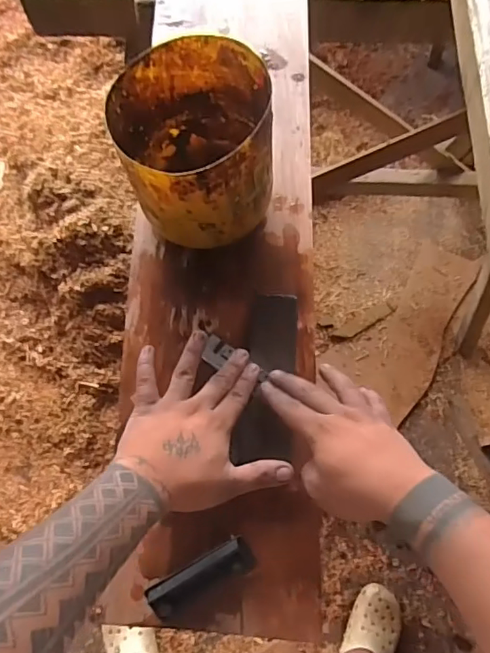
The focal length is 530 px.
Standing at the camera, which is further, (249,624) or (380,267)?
(380,267)

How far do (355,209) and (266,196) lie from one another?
1269 mm

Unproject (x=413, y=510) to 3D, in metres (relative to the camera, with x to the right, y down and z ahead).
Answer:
(0.137, 0.150, 0.416)

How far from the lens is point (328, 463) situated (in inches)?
18.05

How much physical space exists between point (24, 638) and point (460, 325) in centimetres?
154.4

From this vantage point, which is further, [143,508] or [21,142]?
[21,142]

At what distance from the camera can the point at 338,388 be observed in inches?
20.87

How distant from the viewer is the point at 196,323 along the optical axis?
2.076 feet

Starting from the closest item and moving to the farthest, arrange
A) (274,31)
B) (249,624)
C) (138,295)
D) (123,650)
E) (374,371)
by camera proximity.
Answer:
(249,624), (138,295), (274,31), (123,650), (374,371)

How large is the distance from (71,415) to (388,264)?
1.084m

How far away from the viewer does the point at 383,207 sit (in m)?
1.831

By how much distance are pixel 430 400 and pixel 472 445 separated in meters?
0.170

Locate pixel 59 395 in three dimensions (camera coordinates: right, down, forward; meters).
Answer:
(-0.516, 0.195, 1.462)

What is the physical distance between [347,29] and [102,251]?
79.7 centimetres

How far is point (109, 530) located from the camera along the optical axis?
1.299 feet

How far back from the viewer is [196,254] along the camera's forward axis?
26.22 inches

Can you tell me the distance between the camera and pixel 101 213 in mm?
1453

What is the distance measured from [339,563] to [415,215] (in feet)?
3.841

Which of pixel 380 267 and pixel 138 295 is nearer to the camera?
pixel 138 295

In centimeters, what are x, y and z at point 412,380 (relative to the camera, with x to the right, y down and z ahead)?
(50.1, 16.3, 155.6)

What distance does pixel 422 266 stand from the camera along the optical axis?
172.3cm

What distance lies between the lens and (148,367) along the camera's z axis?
52.6 cm

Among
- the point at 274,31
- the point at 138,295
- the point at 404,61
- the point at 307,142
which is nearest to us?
the point at 138,295
